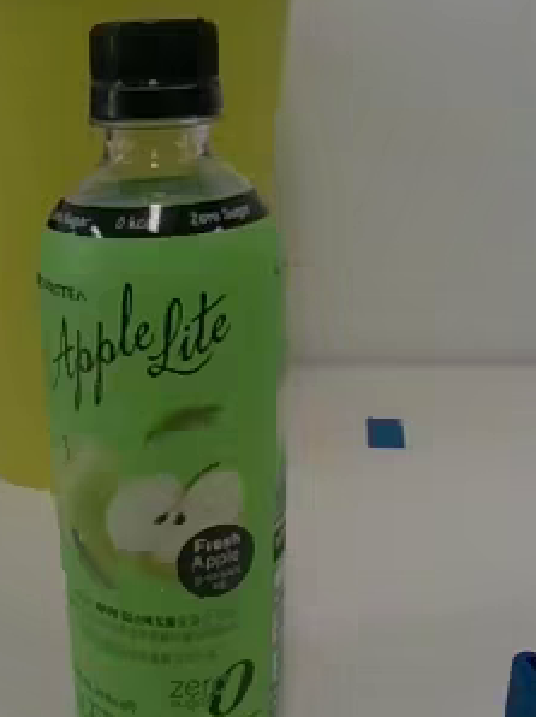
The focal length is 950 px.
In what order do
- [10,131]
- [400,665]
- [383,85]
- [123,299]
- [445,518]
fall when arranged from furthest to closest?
[383,85] > [445,518] > [10,131] > [400,665] > [123,299]

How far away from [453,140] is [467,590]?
287 mm

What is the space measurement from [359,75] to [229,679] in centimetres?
38.9

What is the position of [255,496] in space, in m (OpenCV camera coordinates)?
(-0.003, 0.035, 0.236)

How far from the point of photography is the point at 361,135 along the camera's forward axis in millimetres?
559

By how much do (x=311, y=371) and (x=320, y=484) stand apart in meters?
0.153

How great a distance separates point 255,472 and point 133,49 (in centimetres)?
10.2

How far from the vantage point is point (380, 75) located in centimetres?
54.7

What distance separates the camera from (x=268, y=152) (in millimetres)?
430

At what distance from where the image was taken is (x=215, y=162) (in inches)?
8.83

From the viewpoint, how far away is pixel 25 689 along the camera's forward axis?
303 mm

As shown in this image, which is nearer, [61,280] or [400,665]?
[61,280]

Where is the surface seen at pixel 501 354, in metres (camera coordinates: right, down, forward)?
(0.142, -0.001, 0.604)

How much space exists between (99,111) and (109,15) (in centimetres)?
15.3

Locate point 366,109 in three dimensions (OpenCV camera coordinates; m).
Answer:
(0.054, -0.140, 0.554)

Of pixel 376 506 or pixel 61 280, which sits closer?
pixel 61 280

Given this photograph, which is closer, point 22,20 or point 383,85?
point 22,20

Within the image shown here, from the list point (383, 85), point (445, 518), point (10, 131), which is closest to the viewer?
point (10, 131)

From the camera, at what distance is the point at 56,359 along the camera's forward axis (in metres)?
0.225

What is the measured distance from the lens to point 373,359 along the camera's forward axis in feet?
1.992

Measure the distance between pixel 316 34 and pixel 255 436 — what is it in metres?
0.368

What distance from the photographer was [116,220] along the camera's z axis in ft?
0.690

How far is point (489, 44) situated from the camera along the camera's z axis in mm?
541
